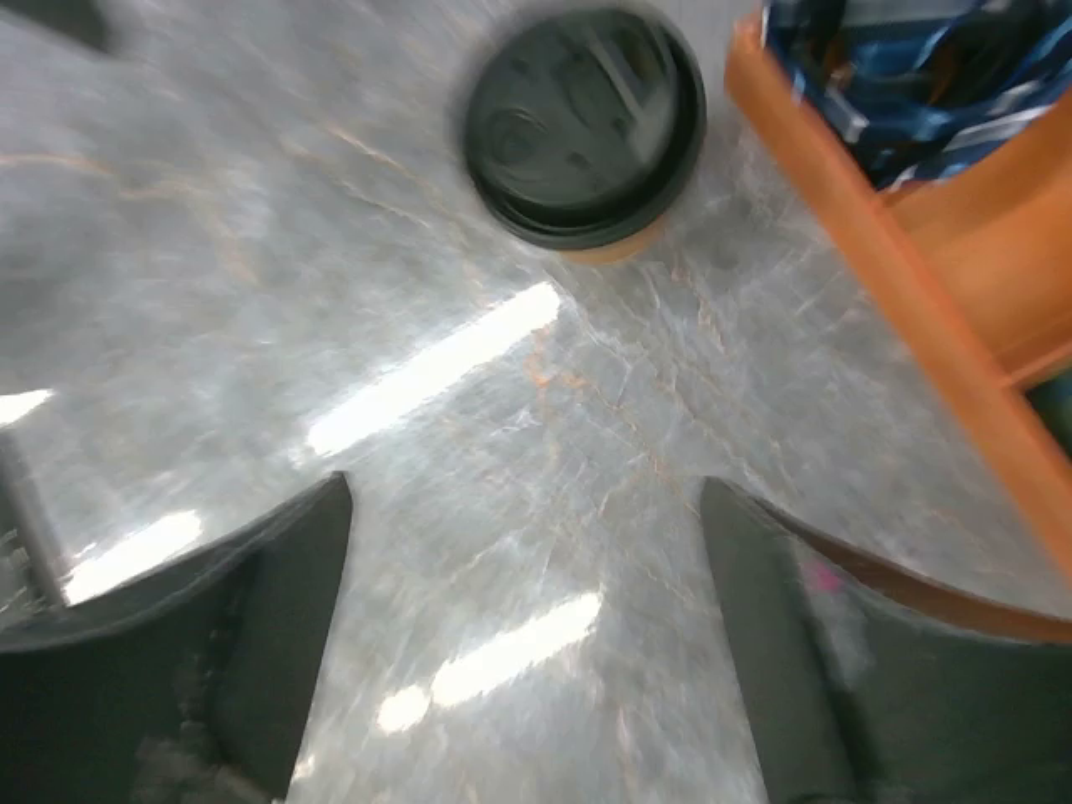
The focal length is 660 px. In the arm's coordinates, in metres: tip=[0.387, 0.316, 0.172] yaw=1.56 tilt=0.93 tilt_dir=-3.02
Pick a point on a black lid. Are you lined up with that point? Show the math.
Black lid: pixel (587, 118)
Spot straight below the gripper: (592, 464)
Error right in the image ≈ 0.010 m
Error up in the image ≈ 0.119 m
Image right, in the arm's axes = (cos(yaw), sin(yaw)) = (cos(1.56), sin(1.56)) = (0.011, 1.000)
Image up, in the arm's axes = (-sin(yaw), cos(yaw)) = (-1.000, 0.011)
Move = error right × image right + error up × image up = 0.010 × (0.011, 1.000) + 0.119 × (-1.000, 0.011) = (-0.119, 0.011) m
Target = tip + move = (0.387, 0.316) + (-0.119, 0.011) = (0.268, 0.327) m
Length of the move = √((-0.119)² + 0.011²) = 0.120 m
Lined up (within 0.02 m)? 0.120 ≥ 0.02, so no
